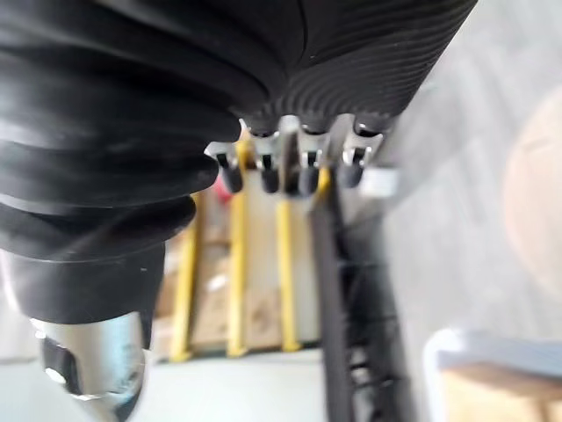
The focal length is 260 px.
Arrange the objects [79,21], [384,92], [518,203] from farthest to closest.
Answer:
[518,203], [384,92], [79,21]

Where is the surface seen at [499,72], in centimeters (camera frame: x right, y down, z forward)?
(67.6, -45.0, 78.1)

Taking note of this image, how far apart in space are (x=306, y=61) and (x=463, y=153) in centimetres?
110.4

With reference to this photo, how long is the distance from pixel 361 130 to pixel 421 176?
120.5 centimetres

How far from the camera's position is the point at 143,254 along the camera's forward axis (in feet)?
0.382

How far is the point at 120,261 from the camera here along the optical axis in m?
0.091

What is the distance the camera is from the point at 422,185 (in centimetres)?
115.7

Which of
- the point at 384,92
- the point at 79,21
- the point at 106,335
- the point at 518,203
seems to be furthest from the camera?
the point at 518,203

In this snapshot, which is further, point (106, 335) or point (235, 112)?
point (106, 335)

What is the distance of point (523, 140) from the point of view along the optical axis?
28.73 inches

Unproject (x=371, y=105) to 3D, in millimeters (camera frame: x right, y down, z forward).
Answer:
(36, -44, 99)

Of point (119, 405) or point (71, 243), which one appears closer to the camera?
point (71, 243)

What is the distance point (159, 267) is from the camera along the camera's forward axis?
0.130 meters

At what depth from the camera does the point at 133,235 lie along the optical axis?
0.077 metres

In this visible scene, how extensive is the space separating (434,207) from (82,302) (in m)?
1.238

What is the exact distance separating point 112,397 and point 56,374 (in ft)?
0.104

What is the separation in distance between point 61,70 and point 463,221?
45.66 inches

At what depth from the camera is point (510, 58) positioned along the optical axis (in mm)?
742

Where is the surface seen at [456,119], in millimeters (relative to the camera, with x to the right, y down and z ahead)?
(655, -370, 949)

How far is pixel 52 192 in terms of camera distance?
5.7 cm

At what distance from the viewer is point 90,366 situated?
0.133 meters

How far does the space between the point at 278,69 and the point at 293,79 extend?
1.4 centimetres
